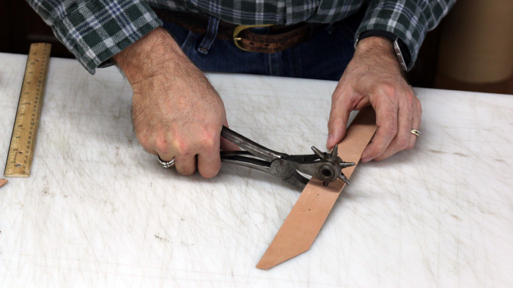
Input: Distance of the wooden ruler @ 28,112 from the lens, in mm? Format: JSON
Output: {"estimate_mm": 920}
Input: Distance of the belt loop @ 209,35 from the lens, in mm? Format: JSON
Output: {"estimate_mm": 1028}
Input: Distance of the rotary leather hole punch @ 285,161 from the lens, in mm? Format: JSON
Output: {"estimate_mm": 835}
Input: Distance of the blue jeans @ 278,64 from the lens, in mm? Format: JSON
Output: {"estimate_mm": 1068}
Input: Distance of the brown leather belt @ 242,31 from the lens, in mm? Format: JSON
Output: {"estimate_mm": 1028}
